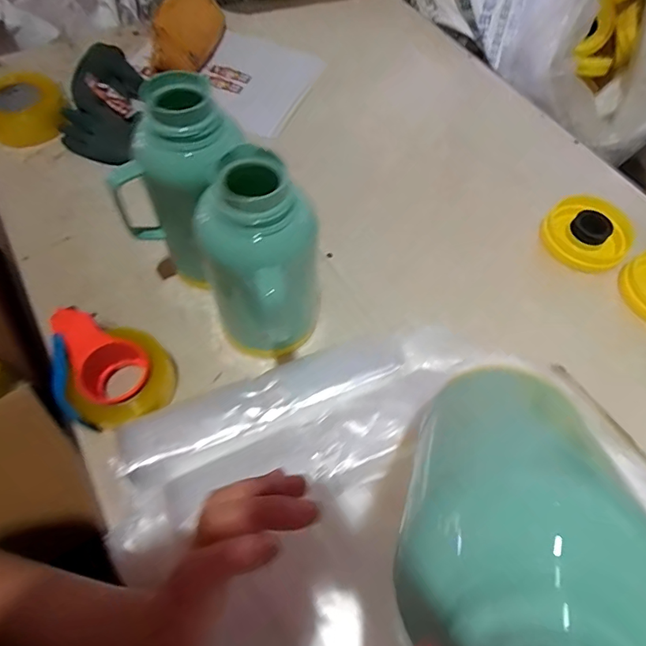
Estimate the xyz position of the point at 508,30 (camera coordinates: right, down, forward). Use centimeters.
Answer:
(40.4, -63.5, 97.2)

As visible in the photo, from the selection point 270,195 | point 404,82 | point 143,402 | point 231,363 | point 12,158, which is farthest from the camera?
point 404,82

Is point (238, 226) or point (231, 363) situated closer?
point (238, 226)

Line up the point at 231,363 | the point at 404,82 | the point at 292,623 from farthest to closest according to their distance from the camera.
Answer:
the point at 404,82
the point at 231,363
the point at 292,623

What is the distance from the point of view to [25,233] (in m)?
0.72

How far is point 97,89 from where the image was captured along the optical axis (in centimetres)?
78.8

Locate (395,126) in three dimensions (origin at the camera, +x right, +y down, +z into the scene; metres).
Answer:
(0.141, -0.378, 0.866)

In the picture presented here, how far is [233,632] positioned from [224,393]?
0.24m

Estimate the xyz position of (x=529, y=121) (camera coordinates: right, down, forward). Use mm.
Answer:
(410, -399, 889)

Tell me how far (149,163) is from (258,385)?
278 mm

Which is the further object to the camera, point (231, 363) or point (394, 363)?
point (231, 363)

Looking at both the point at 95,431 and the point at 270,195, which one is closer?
the point at 270,195

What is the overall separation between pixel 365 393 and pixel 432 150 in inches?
21.71

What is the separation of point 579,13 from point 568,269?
565mm

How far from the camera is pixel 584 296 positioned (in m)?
0.68

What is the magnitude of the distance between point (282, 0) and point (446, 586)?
1214 mm

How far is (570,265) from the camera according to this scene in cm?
70.7

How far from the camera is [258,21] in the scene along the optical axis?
1037 millimetres

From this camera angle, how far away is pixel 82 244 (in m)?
0.73

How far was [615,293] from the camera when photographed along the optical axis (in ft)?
2.24

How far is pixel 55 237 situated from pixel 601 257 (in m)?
0.85

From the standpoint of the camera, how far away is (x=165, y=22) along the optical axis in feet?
2.63

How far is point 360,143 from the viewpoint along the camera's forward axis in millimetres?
840
